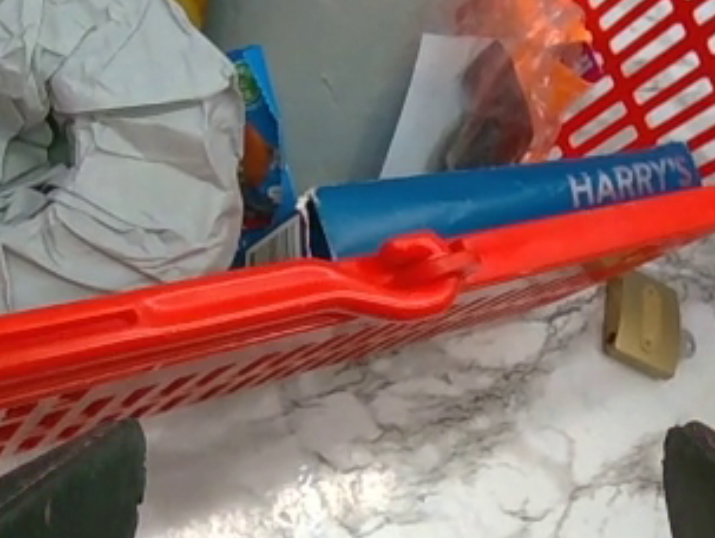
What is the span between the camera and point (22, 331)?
0.552 ft

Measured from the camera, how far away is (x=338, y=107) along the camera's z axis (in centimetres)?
36.4

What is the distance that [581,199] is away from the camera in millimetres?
337

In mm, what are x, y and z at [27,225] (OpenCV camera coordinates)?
(-70, -9, 206)

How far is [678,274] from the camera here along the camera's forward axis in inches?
25.02

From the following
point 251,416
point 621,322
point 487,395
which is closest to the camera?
point 251,416

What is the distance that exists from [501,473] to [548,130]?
0.186m

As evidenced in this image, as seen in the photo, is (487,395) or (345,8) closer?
(345,8)

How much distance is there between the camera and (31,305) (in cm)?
20.4

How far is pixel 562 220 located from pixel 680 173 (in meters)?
0.140

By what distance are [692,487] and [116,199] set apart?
13.9 centimetres

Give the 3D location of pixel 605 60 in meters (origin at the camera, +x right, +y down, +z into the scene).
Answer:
(0.136, -0.114, 0.501)

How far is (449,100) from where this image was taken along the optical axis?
1.290ft

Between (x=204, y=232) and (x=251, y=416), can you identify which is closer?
(x=204, y=232)

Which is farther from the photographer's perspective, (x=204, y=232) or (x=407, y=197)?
(x=407, y=197)

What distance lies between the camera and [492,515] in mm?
483

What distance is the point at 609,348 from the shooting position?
22.20 inches

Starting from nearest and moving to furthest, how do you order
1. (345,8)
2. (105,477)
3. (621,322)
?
1. (105,477)
2. (345,8)
3. (621,322)

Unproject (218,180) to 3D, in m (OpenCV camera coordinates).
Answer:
(-0.031, -0.020, 0.218)

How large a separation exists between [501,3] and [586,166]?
0.093m

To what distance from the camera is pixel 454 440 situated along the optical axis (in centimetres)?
49.3

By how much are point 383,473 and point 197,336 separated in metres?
0.297

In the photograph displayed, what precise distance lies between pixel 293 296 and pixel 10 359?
5.7 cm
